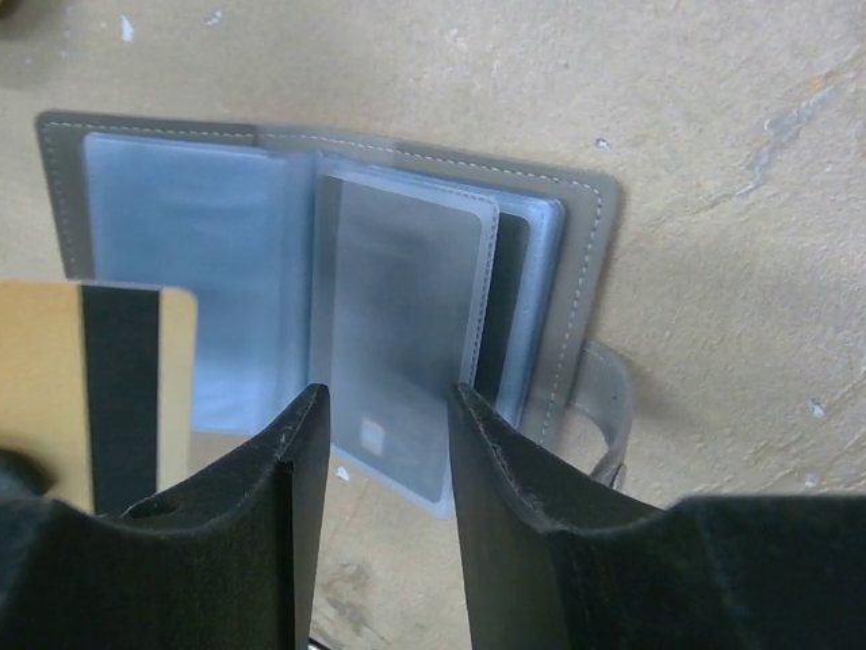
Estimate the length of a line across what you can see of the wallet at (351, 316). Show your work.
Actual span ≈ 16.0 cm
Edges: (65, 269), (620, 361)
Span in the image = √((620 - 65)² + (361 - 269)²) = 563 px
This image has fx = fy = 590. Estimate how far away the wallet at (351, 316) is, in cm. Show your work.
Depth = focal length · actual span / span in the image = 590 · 16.0 / 563 = 16.8 cm
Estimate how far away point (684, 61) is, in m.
0.123
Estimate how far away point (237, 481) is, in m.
0.085
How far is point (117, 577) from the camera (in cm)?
4.1
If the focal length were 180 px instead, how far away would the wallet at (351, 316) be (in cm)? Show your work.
Depth = focal length · actual span / span in the image = 180 · 16.0 / 563 = 5.1 cm
